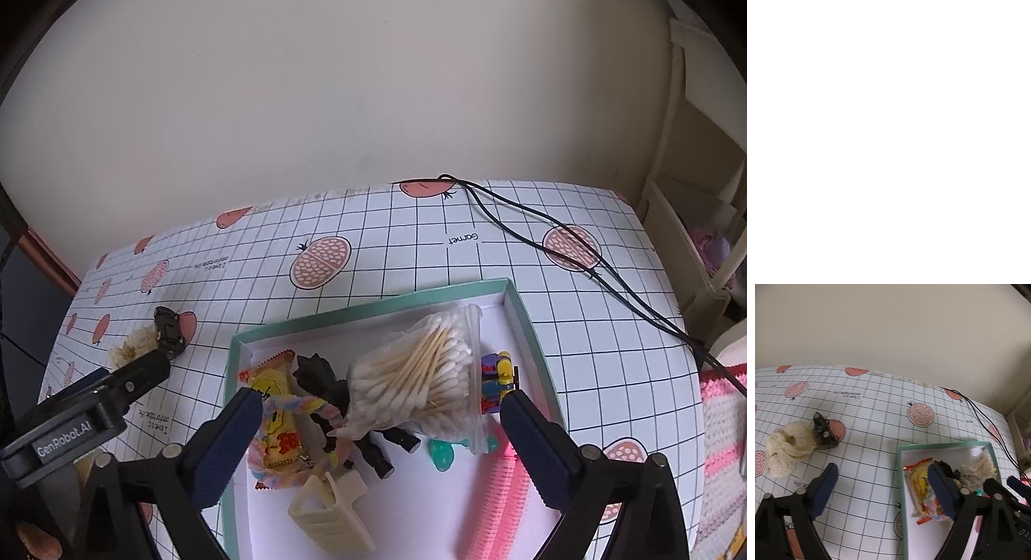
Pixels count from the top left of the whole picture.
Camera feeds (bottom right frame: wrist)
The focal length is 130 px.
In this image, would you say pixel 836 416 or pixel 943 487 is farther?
pixel 836 416

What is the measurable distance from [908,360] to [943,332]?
0.441 feet

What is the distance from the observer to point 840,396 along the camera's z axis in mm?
274

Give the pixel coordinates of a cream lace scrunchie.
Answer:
(787, 447)

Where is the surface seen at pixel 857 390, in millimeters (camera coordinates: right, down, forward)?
(-81, -76, 293)

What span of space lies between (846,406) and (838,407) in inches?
0.65

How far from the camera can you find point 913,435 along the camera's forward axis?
0.821ft

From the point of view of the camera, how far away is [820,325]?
26.1 cm

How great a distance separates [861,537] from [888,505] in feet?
0.222

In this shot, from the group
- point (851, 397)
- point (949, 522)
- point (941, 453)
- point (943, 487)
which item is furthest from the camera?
point (851, 397)

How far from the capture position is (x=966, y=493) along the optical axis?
0.067 metres

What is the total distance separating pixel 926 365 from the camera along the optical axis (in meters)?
0.358

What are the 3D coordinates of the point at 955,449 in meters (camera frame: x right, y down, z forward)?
(0.126, 0.052, 0.234)

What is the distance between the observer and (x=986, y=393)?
38.7 centimetres

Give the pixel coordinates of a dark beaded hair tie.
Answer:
[823, 431]

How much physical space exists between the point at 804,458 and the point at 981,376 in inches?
20.71

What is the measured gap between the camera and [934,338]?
0.948ft

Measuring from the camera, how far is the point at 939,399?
32.8 cm

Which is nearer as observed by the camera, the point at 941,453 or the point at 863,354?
the point at 941,453
